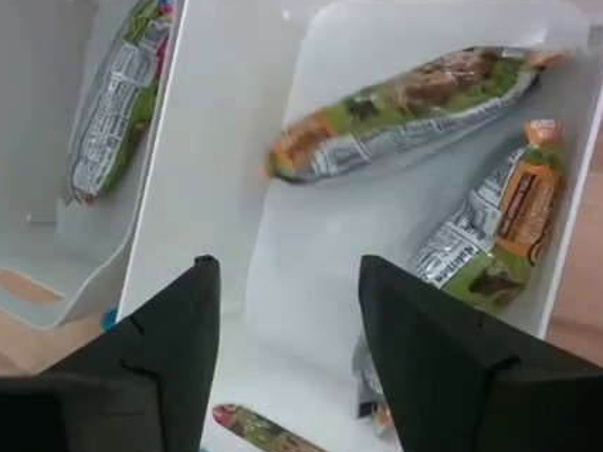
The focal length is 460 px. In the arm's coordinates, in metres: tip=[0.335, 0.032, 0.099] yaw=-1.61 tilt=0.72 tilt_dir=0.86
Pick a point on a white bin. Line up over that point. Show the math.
White bin: pixel (229, 118)
Going straight down, the gripper lands at: (415, 259)
Error right in the picture ≈ -0.068 m
Error up in the picture ≈ 0.059 m
Picture right, in the arm's axes = (cos(yaw), sin(yaw)) = (cos(-1.61), sin(-1.61)) = (-0.039, -0.999)
Picture up, in the arm's axes = (-sin(yaw), cos(yaw)) = (0.999, -0.039)
Move = error right · picture right + error up · picture up = -0.068 · (-0.039, -0.999) + 0.059 · (0.999, -0.039) = (0.062, 0.066) m
New position = tip + move = (0.335, 0.032) + (0.062, 0.066) = (0.397, 0.098) m
Length of the move = √(0.062² + 0.066²) = 0.091 m
Lined up before the move (within 0.02 m)? 0.091 ≥ 0.02, so no
